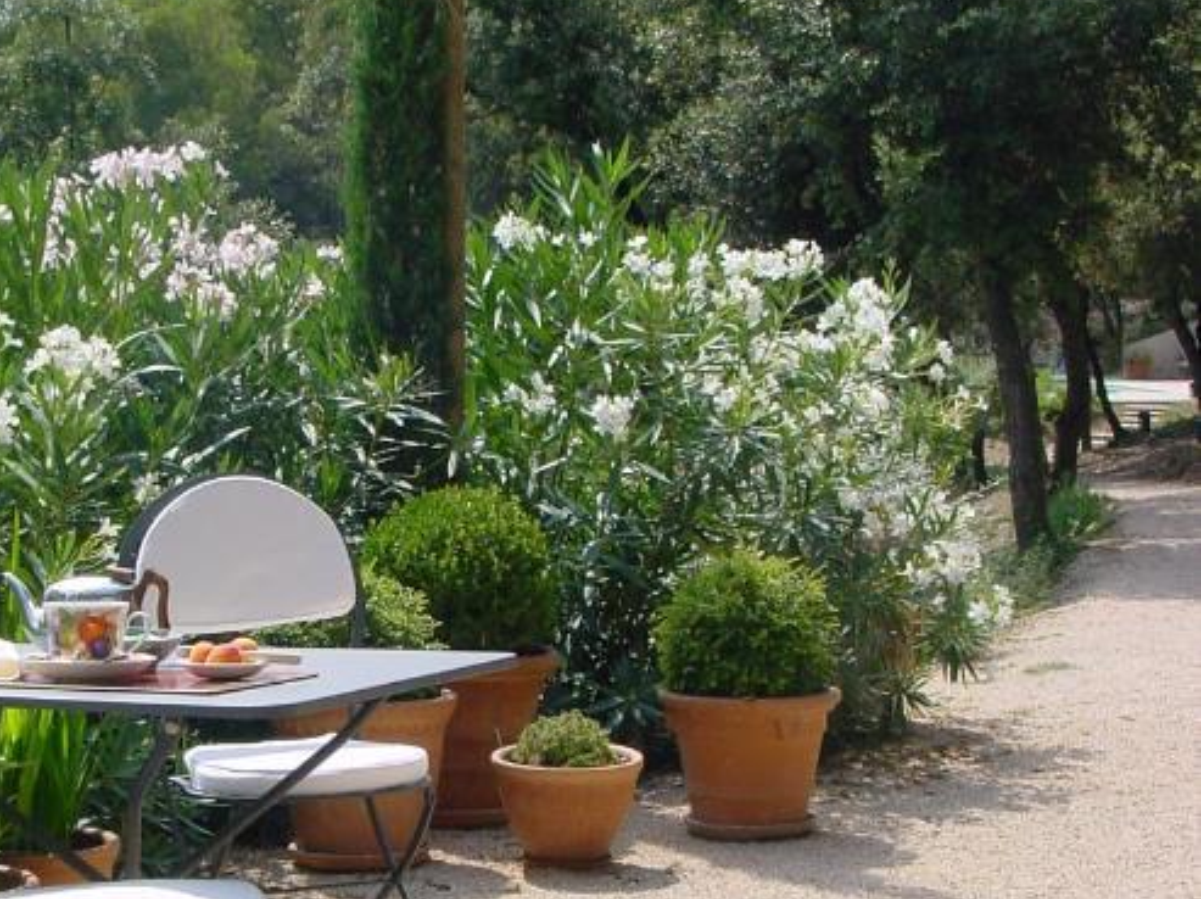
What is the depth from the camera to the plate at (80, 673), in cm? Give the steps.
Edge pixels: (20, 670), (156, 670)
Physical size across the line of sight ≈ 21.3 cm
Size in pixels = 156 - 20 = 136 px
Focal length ≈ 2200 px
Depth = focal length × physical size / size in pixels = 2200 × 21.3 / 136 = 344.6 cm
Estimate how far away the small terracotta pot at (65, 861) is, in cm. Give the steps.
Edge pixels: (2, 865), (120, 852)
Physical size across the line of sight ≈ 26.2 cm
Size in pixels = √((120 - 2)² + (865 - 852)²) = 119 px
Depth = focal length × physical size / size in pixels = 2200 × 26.2 / 119 = 484.4 cm
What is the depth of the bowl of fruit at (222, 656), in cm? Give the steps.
Edge pixels: (180, 664), (264, 657)
Physical size across the line of sight ≈ 13.4 cm
Size in pixels = √((264 - 180)² + (664 - 657)²) = 84 px
Depth = focal length × physical size / size in pixels = 2200 × 13.4 / 84 = 351.0 cm
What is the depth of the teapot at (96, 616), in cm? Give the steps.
Edge pixels: (8, 591), (171, 587)
Physical size across the line of sight ≈ 26.3 cm
Size in pixels = √((171 - 8)² + (591 - 587)²) = 163 px
Depth = focal length × physical size / size in pixels = 2200 × 26.3 / 163 = 355.0 cm
